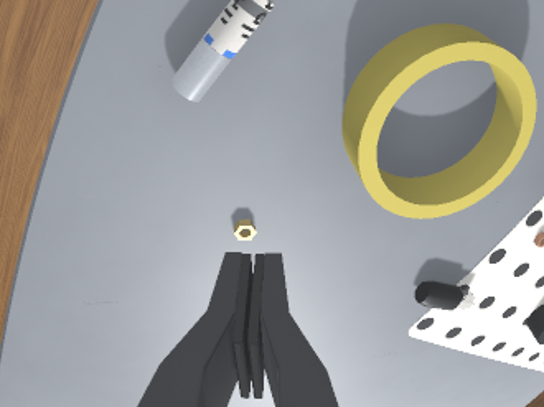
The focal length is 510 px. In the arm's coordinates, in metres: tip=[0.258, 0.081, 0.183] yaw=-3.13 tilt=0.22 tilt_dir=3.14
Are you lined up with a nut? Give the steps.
Nut: pixel (248, 233)
Going straight down, the gripper lands at: (217, 97)
Error right in the picture ≈ 0.008 m
Error up in the picture ≈ -0.075 m
Picture right, in the arm's axes = (cos(yaw), sin(yaw)) = (cos(-3.13), sin(-3.13)) = (-1.000, -0.012)
Picture up, in the arm's axes = (-sin(yaw), cos(yaw)) = (0.012, -1.000)
Move = error right × picture right + error up × picture up = 0.008 × (-1.000, -0.012) + (-0.075) × (0.012, -1.000) = (-0.009, 0.075) m
New position = tip + move = (0.258, 0.081) + (-0.009, 0.075) = (0.249, 0.156) m
Distance to move = √((-0.009)² + 0.075²) = 0.076 m
Lined up (within 0.02 m)? 0.076 ≥ 0.02, so no
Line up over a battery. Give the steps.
Battery: pixel (221, 42)
Going straight down, the gripper lands at: (217, 97)
Error right in the picture ≈ 0.002 m
Error up in the picture ≈ 0.030 m
Picture right, in the arm's axes = (cos(yaw), sin(yaw)) = (cos(-3.13), sin(-3.13)) = (-1.000, -0.012)
Picture up, in the arm's axes = (-sin(yaw), cos(yaw)) = (0.012, -1.000)
Move = error right × picture right + error up × picture up = 0.002 × (-1.000, -0.012) + 0.030 × (0.012, -1.000) = (-0.002, -0.030) m
New position = tip + move = (0.258, 0.081) + (-0.002, -0.030) = (0.256, 0.051) m
Distance to move = √((-0.002)² + (-0.030)²) = 0.030 m
Lined up to begin with (within 0.02 m)? 0.030 ≥ 0.02, so no
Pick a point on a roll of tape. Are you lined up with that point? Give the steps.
Roll of tape: pixel (473, 167)
Going straight down, the gripper lands at: (217, 97)
Error right in the picture ≈ 0.126 m
Error up in the picture ≈ -0.047 m
Picture right, in the arm's axes = (cos(yaw), sin(yaw)) = (cos(-3.13), sin(-3.13)) = (-1.000, -0.012)
Picture up, in the arm's axes = (-sin(yaw), cos(yaw)) = (0.012, -1.000)
Move = error right × picture right + error up × picture up = 0.126 × (-1.000, -0.012) + (-0.047) × (0.012, -1.000) = (-0.127, 0.045) m
New position = tip + move = (0.258, 0.081) + (-0.127, 0.045) = (0.131, 0.126) m
Distance to move = √((-0.127)² + 0.045²) = 0.135 m
Lined up (within 0.02 m)? 0.135 ≥ 0.02, so no
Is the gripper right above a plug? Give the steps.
Plug: pixel (444, 295)
Going straight down, the gripper lands at: (217, 97)
Error right in the picture ≈ 0.126 m
Error up in the picture ≈ -0.143 m
Picture right, in the arm's axes = (cos(yaw), sin(yaw)) = (cos(-3.13), sin(-3.13)) = (-1.000, -0.012)
Picture up, in the arm's axes = (-sin(yaw), cos(yaw)) = (0.012, -1.000)
Move = error right × picture right + error up × picture up = 0.126 × (-1.000, -0.012) + (-0.143) × (0.012, -1.000) = (-0.128, 0.141) m
New position = tip + move = (0.258, 0.081) + (-0.128, 0.141) = (0.130, 0.222) m
Distance to move = √((-0.128)² + 0.141²) = 0.190 m
Lined up (within 0.02 m)? 0.190 ≥ 0.02, so no
